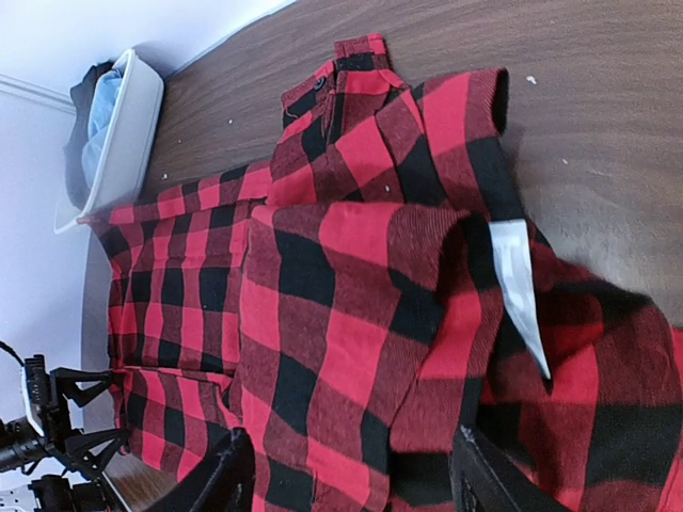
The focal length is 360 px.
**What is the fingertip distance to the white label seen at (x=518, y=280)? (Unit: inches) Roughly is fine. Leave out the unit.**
3

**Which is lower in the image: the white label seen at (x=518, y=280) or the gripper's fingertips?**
the gripper's fingertips

